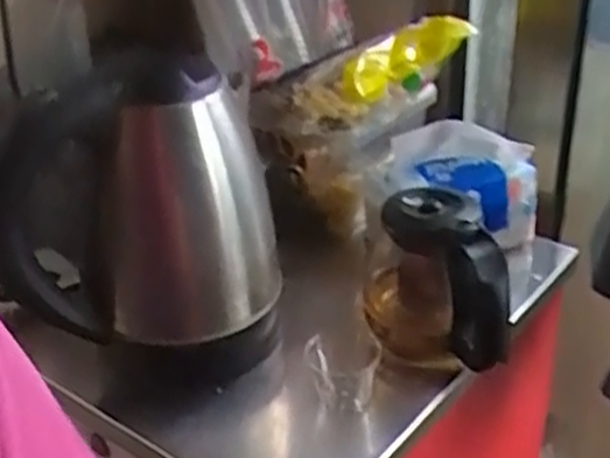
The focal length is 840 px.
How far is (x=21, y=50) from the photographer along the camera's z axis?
73.2 cm

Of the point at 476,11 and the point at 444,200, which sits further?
the point at 476,11

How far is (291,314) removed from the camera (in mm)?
786

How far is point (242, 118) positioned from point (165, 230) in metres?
0.102

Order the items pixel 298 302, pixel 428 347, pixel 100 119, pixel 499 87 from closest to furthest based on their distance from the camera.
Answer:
pixel 100 119
pixel 428 347
pixel 298 302
pixel 499 87

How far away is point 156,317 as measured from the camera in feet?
2.122

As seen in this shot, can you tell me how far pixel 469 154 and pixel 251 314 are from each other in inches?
12.04

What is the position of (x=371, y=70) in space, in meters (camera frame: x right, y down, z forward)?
(0.062, -0.148, 0.789)

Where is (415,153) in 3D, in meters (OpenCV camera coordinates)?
(0.115, -0.078, 0.874)

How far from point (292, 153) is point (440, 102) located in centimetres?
24.6

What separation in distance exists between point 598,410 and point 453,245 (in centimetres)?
78.8

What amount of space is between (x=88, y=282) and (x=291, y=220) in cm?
27.5

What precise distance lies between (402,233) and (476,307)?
0.275 ft

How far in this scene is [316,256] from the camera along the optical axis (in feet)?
2.776

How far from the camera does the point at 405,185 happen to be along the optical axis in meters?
0.791

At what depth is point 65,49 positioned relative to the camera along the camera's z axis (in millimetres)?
765

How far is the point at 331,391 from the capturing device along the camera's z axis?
2.127 ft

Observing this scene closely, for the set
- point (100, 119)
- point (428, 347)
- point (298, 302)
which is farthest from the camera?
point (298, 302)

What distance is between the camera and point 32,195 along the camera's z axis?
0.656 metres

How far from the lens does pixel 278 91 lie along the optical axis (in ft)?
2.797

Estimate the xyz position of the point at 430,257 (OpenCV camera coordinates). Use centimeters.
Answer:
(9.9, 2.2, 65.6)

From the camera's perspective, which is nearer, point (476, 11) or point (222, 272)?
point (222, 272)
